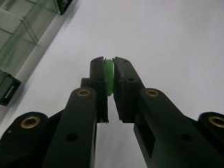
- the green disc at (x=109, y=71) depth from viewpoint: 0.102 metres
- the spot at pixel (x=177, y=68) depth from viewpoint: 0.184 metres
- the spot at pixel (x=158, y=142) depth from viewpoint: 0.061 metres
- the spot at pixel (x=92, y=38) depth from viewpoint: 0.177 metres
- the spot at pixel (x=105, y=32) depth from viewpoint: 0.182 metres
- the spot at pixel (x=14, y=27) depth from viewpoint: 0.144 metres
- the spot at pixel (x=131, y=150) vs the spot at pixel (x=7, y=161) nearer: the spot at pixel (x=7, y=161)
